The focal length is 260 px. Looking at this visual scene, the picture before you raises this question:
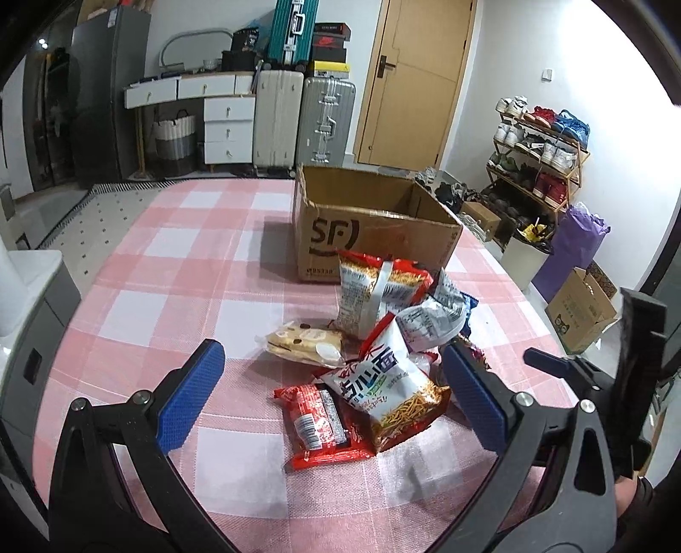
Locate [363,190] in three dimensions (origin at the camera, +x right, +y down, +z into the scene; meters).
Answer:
(0.050, -0.132, 0.443)

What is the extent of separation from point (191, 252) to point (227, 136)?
1.622 metres

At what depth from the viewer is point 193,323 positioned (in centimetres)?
27.3

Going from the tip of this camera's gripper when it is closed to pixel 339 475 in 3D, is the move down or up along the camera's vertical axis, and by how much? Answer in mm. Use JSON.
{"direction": "down", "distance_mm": 142}

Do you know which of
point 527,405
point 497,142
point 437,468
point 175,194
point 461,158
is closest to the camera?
point 527,405

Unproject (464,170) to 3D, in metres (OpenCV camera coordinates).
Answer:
(1.302, -0.962, 2.277)

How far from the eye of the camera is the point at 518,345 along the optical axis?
289mm

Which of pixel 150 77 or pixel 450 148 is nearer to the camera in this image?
pixel 150 77

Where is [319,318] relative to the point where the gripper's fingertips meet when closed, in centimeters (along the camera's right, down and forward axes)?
(-1.8, 2.7, 17.7)

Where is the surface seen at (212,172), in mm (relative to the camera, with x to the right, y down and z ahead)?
(-931, -718, 1766)

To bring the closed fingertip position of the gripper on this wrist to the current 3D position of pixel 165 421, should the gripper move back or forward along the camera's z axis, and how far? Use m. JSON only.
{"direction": "back", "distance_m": 0.073}

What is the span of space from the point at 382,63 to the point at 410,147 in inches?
36.17

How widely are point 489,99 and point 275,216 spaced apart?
7.875ft

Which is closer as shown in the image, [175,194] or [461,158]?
[175,194]

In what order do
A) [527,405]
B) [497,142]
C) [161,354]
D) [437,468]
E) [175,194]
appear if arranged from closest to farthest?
[527,405] → [437,468] → [161,354] → [175,194] → [497,142]

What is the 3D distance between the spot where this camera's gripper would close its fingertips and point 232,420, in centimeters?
15.5

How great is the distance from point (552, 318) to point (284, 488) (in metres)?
1.421

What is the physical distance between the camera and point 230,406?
20.8 centimetres

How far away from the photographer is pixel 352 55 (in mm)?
1679

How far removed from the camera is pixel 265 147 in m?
1.719

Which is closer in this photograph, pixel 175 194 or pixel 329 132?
pixel 175 194

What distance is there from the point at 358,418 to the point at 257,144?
1.887m

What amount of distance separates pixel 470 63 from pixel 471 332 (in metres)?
2.779

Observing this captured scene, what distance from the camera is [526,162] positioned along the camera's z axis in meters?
1.369

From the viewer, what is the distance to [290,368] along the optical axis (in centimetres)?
25.1

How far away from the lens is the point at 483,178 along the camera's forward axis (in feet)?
6.701

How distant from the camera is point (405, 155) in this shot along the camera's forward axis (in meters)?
2.448
